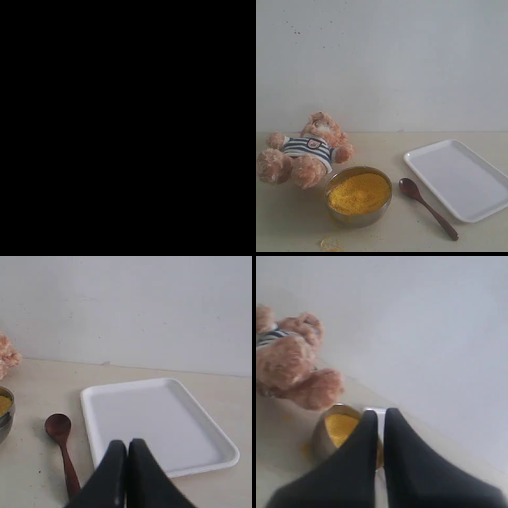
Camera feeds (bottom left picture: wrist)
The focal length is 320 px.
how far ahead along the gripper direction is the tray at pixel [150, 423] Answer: 36cm
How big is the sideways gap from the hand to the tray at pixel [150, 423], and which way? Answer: 4cm right
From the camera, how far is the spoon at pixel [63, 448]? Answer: 46cm
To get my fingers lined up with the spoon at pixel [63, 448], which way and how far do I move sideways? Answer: 9cm left
